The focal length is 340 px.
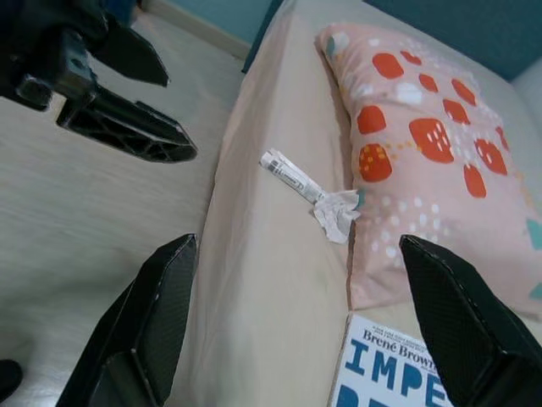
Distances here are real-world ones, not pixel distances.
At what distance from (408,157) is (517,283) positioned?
0.28m

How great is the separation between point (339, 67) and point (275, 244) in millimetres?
438

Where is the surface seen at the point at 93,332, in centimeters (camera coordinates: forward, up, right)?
(7.1, -2.6, -3.6)

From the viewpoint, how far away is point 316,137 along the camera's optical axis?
65.8 centimetres

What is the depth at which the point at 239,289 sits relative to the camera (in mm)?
454

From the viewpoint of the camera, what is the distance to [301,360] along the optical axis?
0.43 meters

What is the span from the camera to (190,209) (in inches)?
38.72

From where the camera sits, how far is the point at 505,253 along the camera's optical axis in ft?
1.80

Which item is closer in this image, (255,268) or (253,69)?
(255,268)

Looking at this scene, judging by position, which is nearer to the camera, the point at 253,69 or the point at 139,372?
the point at 139,372

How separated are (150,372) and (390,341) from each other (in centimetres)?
47.2

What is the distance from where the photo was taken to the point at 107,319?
7.3 cm

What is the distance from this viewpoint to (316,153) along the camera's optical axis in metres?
0.64

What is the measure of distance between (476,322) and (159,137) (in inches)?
6.19

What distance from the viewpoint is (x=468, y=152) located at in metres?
0.58

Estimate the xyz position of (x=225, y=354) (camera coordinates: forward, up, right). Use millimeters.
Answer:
(407, -173, -54)

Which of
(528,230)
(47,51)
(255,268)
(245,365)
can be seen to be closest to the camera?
(47,51)

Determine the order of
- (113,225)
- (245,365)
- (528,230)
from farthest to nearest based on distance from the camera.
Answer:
(113,225)
(528,230)
(245,365)

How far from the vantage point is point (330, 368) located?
44.6 centimetres

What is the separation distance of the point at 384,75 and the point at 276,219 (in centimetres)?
34.9

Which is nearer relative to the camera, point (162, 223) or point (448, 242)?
point (448, 242)

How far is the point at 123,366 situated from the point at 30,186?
3.057 ft

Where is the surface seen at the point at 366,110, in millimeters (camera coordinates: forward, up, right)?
(614, 165, 166)
